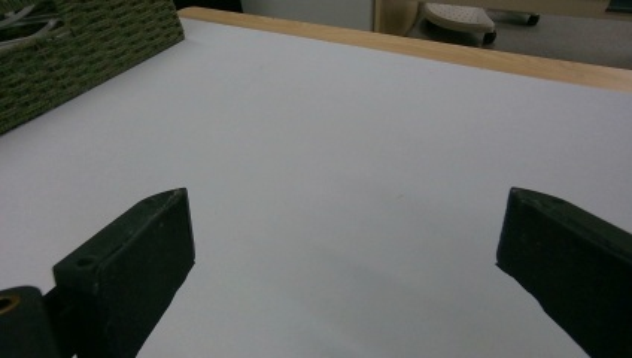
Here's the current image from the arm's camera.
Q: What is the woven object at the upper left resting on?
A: The white tabletop
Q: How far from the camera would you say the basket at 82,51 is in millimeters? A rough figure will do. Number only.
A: 397
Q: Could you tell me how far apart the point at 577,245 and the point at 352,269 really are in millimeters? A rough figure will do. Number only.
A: 153
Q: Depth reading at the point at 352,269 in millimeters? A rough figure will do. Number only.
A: 211
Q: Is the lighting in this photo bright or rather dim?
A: Rather dim
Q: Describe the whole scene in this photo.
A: Two dark gripper fingers reach in from the left and right over a mostly bare white tabletop with a wooden edge. A dark green-brown woven basket is partly visible in the upper left corner. Beyond the table, part of a chair base with casters can be seen on a grey floor.
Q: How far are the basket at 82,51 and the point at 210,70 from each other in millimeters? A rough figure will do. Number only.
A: 153
